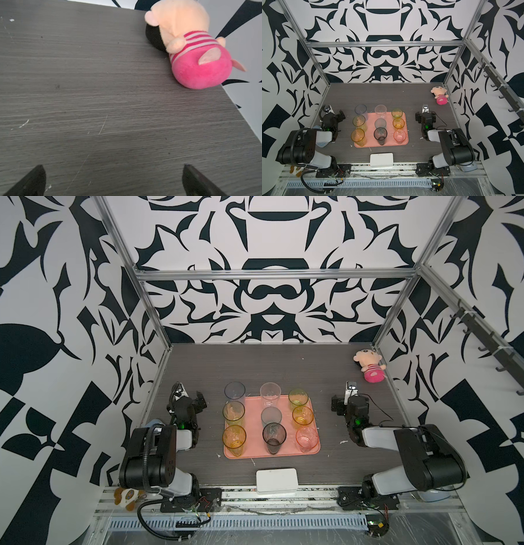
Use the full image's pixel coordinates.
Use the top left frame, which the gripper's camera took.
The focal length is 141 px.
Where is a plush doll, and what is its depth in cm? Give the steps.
Pixel: (192, 51)
Edge pixels: (160, 0), (217, 84)
Apparent size = √((217 - 160)² + (84 - 0)²) = 102 px
Real size ≈ 16.9 cm
Distance from the camera = focal length × real size / apparent size = 141 × 16.9 / 102 = 23.4 cm
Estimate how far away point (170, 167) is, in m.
0.17
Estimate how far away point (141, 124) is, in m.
0.19
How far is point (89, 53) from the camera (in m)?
0.26
